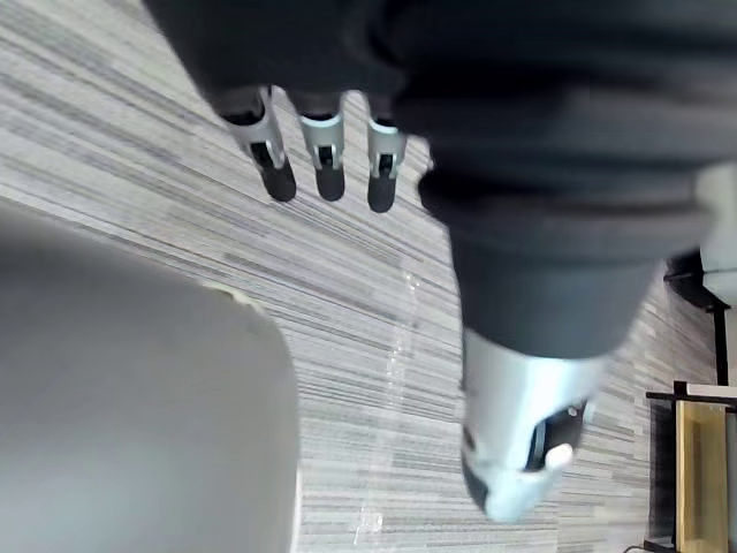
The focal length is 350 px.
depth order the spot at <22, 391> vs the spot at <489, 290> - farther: The spot at <22, 391>
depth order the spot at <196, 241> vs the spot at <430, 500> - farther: The spot at <430, 500>
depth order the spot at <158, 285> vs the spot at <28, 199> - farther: The spot at <28, 199>
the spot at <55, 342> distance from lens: 11 cm
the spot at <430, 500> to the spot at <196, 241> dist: 61 cm
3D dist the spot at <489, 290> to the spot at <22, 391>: 13 cm
